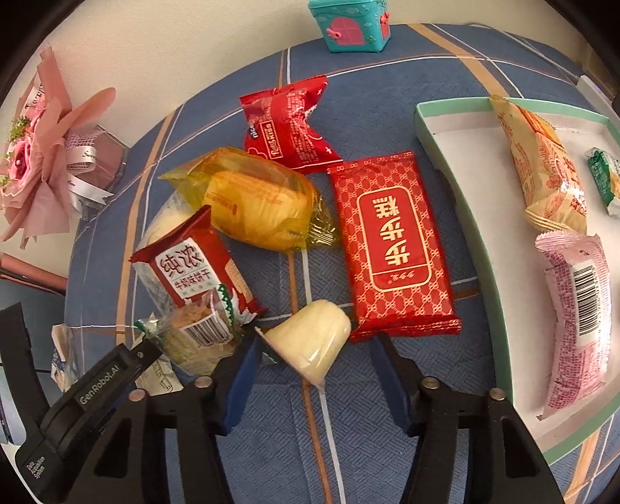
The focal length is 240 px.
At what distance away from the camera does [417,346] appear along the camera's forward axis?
0.379 feet

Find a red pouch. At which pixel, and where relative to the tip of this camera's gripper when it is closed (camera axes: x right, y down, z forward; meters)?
[286,120], offset (-0.018, -0.133, -0.002)

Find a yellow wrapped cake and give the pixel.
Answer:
[255, 197]

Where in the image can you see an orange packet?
(543, 166)

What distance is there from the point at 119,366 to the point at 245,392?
0.297 feet

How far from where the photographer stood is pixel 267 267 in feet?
0.510

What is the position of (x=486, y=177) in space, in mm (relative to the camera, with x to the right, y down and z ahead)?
(113, -63, 117)

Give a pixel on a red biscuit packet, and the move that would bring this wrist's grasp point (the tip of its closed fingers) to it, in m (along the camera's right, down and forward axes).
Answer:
(193, 267), offset (-0.065, -0.040, -0.014)

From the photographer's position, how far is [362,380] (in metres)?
0.121

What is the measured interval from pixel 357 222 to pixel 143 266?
0.154 metres

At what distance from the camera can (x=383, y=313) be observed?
0.364 feet

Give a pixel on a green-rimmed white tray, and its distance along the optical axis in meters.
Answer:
[465, 216], 0.104 meters

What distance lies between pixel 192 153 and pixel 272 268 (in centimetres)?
18.8

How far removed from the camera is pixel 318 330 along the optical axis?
108mm

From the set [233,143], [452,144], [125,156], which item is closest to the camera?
[452,144]

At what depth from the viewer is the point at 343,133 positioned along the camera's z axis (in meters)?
0.159

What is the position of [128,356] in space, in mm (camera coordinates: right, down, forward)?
(-110, 49, 103)

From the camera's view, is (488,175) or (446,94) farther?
(446,94)

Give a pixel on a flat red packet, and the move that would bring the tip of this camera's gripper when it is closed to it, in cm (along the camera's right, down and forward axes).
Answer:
(395, 240), offset (4.0, -5.3, -1.2)

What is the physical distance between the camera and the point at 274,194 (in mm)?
114

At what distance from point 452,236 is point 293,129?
116 mm

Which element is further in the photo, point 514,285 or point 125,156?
point 125,156

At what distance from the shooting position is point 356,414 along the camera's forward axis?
11.7cm
